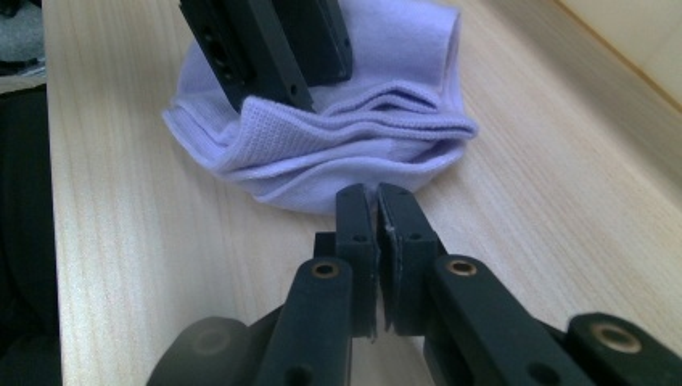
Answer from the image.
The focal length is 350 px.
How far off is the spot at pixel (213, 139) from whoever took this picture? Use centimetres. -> Close to 10.6 cm.
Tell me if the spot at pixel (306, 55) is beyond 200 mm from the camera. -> Nope
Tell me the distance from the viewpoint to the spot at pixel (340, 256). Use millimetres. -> I'd estimate 68 mm.
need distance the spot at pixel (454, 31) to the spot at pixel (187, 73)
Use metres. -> Just about 0.090 m.
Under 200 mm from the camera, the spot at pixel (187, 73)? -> Yep
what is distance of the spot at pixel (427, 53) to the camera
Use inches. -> 4.5 in.
